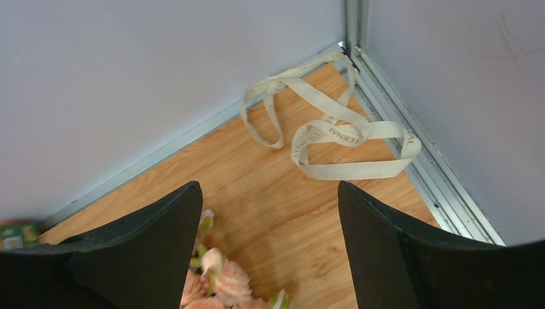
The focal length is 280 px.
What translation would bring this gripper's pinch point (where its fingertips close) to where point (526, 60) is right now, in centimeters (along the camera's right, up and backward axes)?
(19.2, 8.5, -4.9)

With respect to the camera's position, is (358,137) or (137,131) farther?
(137,131)

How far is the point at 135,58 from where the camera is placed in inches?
12.82

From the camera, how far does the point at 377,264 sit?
91mm

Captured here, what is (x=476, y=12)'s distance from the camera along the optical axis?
0.708 feet

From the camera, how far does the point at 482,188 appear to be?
0.344 meters

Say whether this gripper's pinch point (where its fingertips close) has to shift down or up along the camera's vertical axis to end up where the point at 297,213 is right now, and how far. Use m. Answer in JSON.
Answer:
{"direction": "down", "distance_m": 0.074}

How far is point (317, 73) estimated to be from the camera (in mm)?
462

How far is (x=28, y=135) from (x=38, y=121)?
1.23 inches

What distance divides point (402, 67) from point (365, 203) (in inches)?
13.36

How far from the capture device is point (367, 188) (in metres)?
0.401

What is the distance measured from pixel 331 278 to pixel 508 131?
0.897 feet

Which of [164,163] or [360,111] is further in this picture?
[164,163]

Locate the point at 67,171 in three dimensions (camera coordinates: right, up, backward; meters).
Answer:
(-0.339, -0.031, -0.456)

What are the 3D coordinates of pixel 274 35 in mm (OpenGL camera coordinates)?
(7, 169, -396)

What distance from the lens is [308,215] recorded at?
0.414 m

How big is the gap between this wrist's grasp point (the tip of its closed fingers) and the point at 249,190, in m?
0.302

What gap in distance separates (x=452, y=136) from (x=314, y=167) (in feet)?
0.611

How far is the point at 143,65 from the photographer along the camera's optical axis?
1.115ft

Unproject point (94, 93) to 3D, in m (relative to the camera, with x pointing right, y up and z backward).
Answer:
(-0.219, 0.075, -0.343)

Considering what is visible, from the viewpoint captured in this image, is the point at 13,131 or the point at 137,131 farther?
the point at 137,131

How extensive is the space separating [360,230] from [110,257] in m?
0.086

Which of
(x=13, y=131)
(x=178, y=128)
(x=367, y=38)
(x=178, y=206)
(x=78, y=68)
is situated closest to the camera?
(x=178, y=206)

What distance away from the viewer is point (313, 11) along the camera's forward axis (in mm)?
389

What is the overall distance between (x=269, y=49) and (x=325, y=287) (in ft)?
1.164

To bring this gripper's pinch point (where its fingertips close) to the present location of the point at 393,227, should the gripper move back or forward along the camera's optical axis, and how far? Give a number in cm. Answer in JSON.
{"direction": "back", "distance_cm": 6.7}

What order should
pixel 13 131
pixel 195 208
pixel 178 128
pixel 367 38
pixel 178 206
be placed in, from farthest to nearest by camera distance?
pixel 178 128
pixel 367 38
pixel 13 131
pixel 195 208
pixel 178 206
